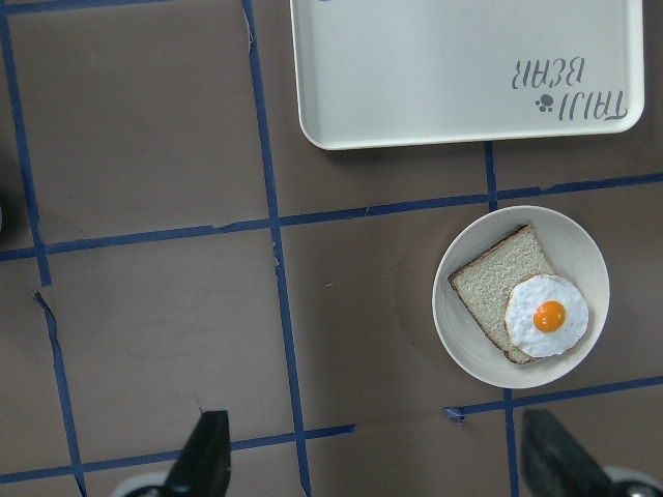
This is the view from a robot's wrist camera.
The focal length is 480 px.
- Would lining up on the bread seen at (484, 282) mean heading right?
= Yes.
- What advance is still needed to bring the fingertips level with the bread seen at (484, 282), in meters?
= 0.358
